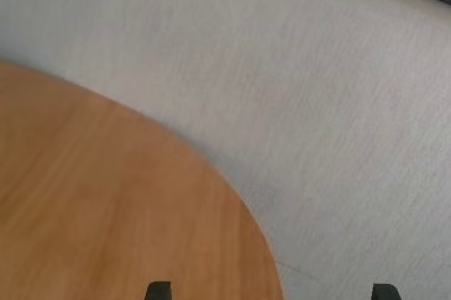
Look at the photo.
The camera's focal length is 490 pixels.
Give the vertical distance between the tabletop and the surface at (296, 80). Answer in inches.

4.3 in

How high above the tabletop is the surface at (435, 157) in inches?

3.6 in

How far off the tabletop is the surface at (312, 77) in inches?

4.7 in

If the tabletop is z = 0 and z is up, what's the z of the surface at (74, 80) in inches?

0.0 in

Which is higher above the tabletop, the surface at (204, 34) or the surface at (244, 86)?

The surface at (204, 34)

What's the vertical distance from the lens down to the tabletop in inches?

9.9 in

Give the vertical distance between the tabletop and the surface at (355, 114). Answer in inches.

4.0 in

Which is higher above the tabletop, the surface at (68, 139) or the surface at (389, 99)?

The surface at (389, 99)

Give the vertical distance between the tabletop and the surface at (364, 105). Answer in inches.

4.5 in

